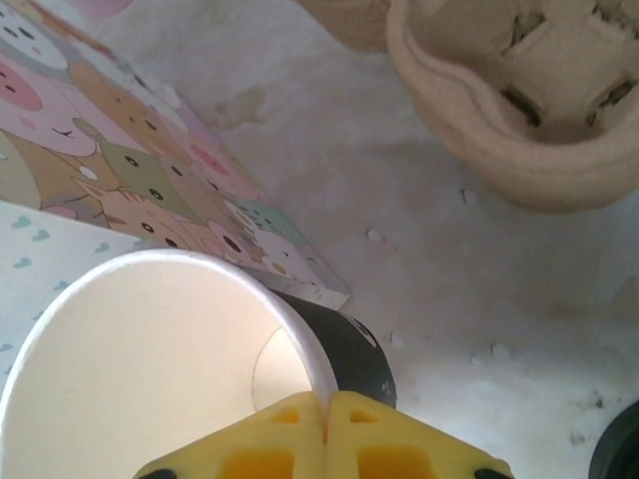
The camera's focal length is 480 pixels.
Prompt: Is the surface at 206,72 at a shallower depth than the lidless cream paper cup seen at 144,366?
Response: no

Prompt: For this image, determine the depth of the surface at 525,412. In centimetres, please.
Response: 19.6cm

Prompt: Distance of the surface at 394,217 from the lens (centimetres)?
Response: 24.1cm

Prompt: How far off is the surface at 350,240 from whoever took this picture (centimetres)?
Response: 25.0cm

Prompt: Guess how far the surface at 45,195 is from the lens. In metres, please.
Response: 0.110m

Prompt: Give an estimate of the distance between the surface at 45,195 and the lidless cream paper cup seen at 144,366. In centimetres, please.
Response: 5.9cm

